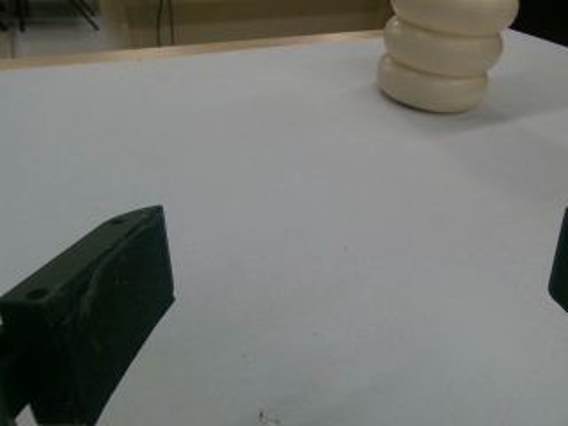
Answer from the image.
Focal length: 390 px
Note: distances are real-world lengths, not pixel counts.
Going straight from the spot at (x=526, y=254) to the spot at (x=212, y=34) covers 5ft.
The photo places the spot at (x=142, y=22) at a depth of 5ft.
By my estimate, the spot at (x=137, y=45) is 5ft from the camera.
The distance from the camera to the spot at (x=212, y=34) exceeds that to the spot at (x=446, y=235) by 4ft.
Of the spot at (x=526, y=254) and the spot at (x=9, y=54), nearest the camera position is the spot at (x=526, y=254).
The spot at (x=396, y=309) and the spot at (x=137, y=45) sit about 5ft from each other.
